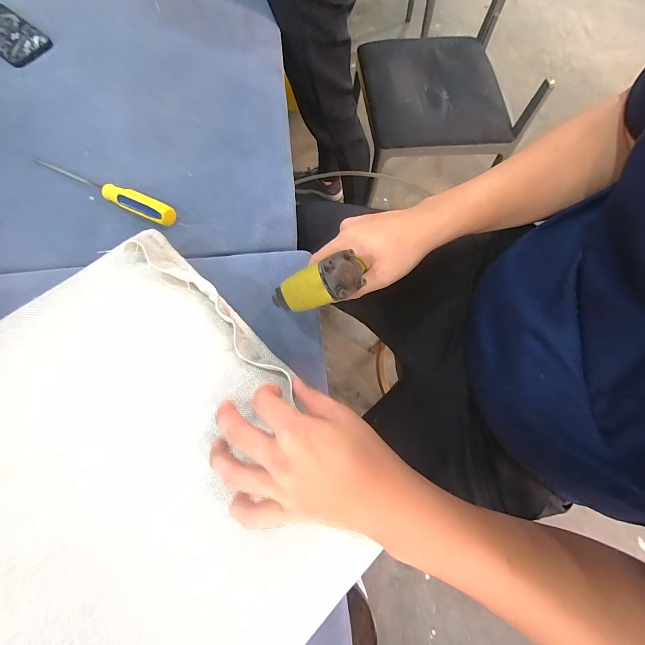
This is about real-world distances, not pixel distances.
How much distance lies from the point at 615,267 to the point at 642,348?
66 mm

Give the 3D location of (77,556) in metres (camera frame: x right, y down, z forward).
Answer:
(-0.214, 0.204, 0.263)

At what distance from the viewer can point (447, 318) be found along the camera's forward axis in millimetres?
443

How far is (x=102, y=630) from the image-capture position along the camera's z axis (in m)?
0.248

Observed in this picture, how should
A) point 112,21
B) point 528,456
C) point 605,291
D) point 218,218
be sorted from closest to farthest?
point 605,291, point 528,456, point 218,218, point 112,21

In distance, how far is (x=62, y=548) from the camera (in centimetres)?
26.6

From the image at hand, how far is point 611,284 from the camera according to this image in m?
0.240

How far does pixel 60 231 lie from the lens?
444mm

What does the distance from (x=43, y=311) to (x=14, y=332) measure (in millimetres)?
33

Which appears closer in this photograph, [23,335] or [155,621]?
[155,621]

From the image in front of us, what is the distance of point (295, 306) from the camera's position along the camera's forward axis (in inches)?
13.24

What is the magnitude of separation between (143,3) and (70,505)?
0.859m

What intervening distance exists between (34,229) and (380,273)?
50.5 cm

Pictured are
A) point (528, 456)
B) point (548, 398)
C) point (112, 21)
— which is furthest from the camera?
point (112, 21)

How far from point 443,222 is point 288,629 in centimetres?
41.0

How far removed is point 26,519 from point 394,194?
149.5 cm

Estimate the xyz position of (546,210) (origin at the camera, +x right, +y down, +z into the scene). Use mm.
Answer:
(252, -126, 341)

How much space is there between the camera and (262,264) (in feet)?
1.388

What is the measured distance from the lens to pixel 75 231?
44.3cm

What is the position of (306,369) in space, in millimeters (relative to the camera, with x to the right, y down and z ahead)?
(-19, 56, 360)

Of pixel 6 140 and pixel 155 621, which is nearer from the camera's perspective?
pixel 155 621

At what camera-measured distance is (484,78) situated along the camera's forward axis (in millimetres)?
1199

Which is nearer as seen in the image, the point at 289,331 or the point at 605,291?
the point at 605,291
